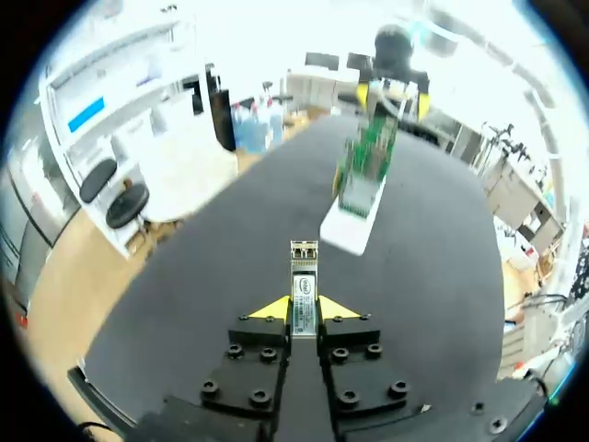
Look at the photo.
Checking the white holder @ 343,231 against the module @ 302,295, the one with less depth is the module.
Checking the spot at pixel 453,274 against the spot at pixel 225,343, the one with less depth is the spot at pixel 225,343.
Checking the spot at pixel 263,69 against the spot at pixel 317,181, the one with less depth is the spot at pixel 317,181.
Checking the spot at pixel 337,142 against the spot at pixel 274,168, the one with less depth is the spot at pixel 274,168.
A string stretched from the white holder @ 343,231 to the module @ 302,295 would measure 22.9 cm.
